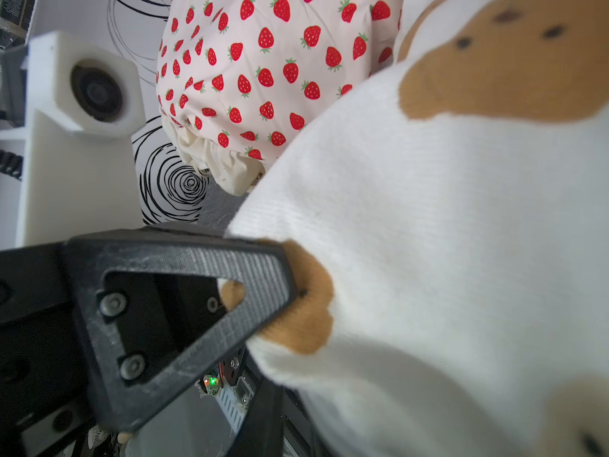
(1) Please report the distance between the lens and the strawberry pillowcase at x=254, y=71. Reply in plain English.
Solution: In camera coordinates, the strawberry pillowcase at x=254, y=71 has a depth of 0.272 m.
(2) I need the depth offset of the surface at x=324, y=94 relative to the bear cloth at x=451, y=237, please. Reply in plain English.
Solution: The distance from the camera to the surface at x=324, y=94 exceeds that to the bear cloth at x=451, y=237 by 0.220 m.
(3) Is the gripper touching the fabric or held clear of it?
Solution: The gripper's tip appears to be touching the fabric.
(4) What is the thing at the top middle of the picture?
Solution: It is a pale, puffy piece of fabric printed with red strawberries.
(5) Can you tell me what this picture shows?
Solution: A black gripper reaches up to a white cloth with brown animal-like prints, with a strawberry-patterned fabric item behind it and some electronics below.
